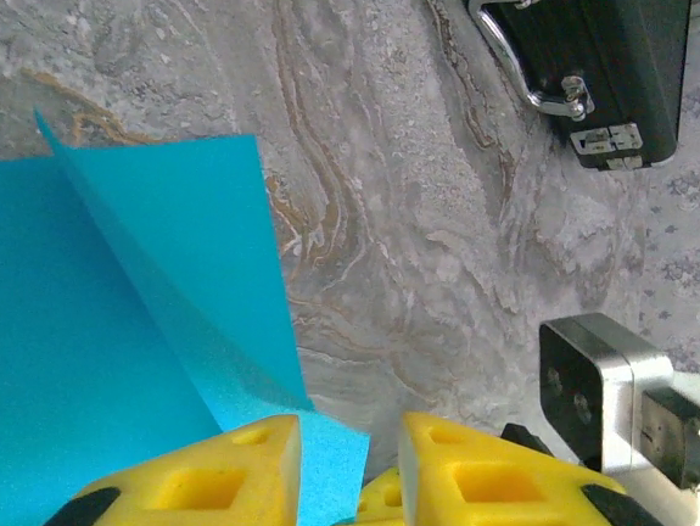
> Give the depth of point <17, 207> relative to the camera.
11.1 centimeters
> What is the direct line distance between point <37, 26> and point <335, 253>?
11.9 centimeters
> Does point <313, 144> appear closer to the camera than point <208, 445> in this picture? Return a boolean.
False
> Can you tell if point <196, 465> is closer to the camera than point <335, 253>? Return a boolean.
True
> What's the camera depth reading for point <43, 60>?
11.4 centimeters
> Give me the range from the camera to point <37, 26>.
11.3 centimeters
